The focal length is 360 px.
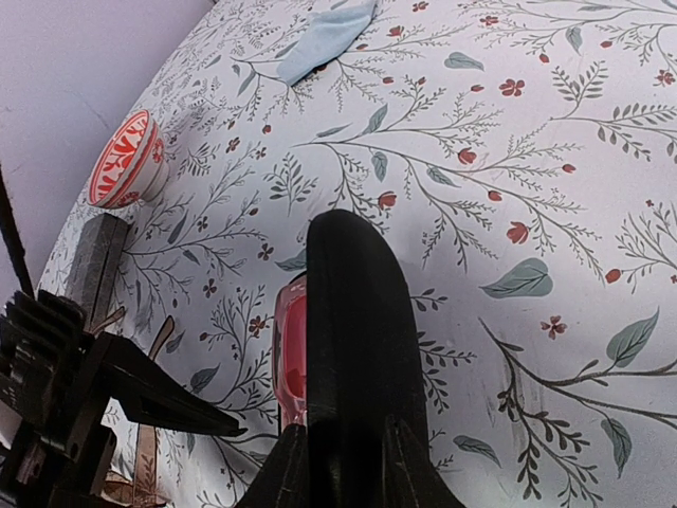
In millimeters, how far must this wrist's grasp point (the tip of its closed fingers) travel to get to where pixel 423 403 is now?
36

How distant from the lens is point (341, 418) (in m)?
0.087

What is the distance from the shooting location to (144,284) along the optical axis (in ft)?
0.981

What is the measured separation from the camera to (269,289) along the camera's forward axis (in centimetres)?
22.4

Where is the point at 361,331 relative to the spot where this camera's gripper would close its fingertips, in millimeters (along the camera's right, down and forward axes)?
(5, -28, 13)

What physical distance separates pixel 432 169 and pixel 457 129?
32 mm

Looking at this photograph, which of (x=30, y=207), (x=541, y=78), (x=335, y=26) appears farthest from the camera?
(x=30, y=207)

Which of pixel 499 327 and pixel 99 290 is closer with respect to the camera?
pixel 499 327

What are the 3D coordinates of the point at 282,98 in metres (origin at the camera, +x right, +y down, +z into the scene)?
(-0.051, -0.136, 0.299)

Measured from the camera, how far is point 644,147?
0.459ft

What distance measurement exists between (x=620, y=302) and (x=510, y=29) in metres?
0.205

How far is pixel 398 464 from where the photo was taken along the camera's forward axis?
0.226ft

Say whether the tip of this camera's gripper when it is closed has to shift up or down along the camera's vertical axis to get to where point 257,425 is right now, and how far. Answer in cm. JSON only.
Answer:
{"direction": "down", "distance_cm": 4.9}

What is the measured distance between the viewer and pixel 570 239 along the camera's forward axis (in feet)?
0.487

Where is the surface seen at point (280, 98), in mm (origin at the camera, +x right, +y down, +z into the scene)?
(-53, -137, 301)

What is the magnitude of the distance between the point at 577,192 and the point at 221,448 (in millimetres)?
252

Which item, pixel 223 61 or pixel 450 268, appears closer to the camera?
pixel 450 268

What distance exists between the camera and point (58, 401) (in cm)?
12.1

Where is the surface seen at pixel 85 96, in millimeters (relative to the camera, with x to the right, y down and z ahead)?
(-478, -291, 516)

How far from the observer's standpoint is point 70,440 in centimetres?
11.4

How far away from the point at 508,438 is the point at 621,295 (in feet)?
0.267

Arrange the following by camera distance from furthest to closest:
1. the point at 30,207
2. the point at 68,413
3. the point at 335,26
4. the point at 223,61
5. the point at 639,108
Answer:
the point at 30,207, the point at 223,61, the point at 335,26, the point at 639,108, the point at 68,413

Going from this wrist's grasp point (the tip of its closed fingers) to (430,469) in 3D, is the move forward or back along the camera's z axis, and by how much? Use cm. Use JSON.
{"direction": "back", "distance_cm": 2.7}

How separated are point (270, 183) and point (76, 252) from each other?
26.8 cm

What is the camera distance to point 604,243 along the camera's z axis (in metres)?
0.139

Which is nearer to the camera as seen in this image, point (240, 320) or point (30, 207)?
point (240, 320)

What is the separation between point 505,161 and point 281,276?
0.149 metres
